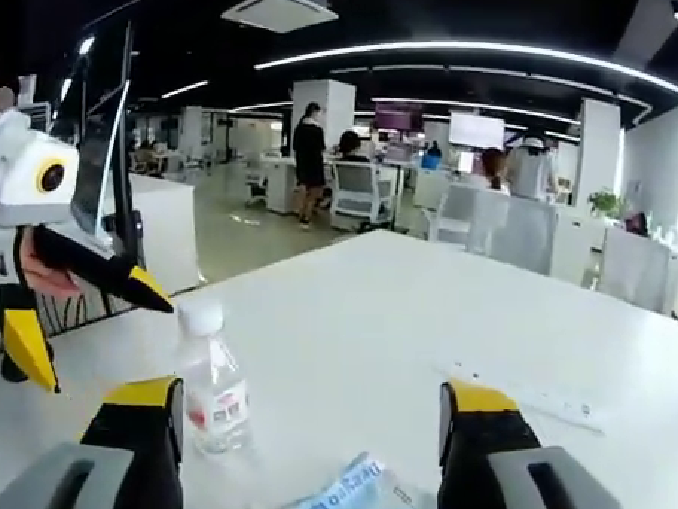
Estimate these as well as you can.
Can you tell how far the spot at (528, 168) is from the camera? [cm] 216.1 cm
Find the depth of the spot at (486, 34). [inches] 111.5 in
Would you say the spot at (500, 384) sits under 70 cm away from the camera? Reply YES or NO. YES
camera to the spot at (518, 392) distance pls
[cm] 36.7 cm
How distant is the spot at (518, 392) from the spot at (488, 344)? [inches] 4.9 in
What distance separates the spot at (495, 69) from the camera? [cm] 402.7 cm
